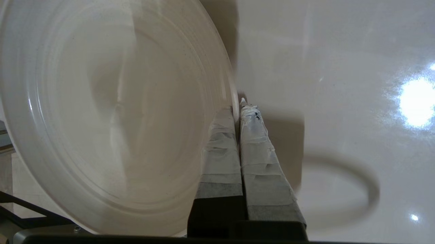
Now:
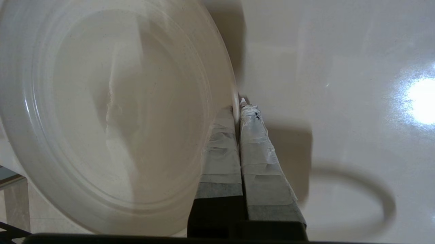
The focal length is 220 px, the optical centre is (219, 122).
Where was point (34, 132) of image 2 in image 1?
[27, 98]
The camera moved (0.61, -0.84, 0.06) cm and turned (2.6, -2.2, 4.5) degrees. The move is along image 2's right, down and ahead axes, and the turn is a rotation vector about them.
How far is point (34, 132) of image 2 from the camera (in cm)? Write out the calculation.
Same point in image 1: (27, 98)
Lens distortion: small
Corrected for the turn = (27, 98) rotated by (-2.6, 2.2, -4.5) degrees = (41, 123)
Shift in y = 123 - 132 = -9 px, too small to triangulate
Depth by eye ≈ 20.0 cm
